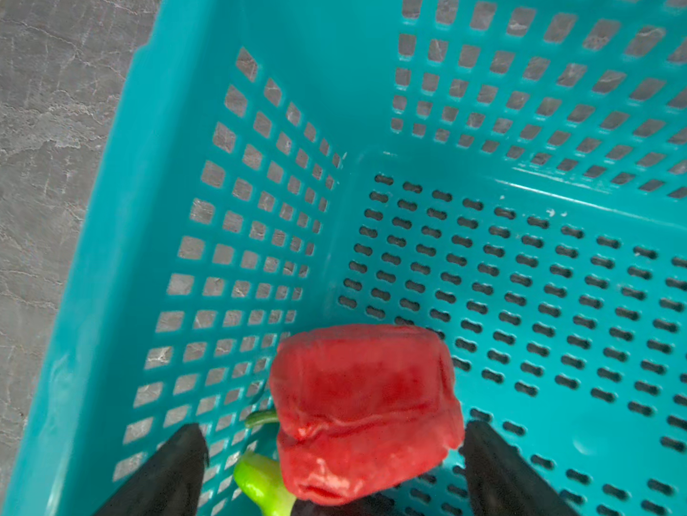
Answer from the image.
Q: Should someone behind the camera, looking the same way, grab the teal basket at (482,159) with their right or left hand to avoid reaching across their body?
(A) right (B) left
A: (A) right
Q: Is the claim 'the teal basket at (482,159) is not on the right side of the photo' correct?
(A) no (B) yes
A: (A) no
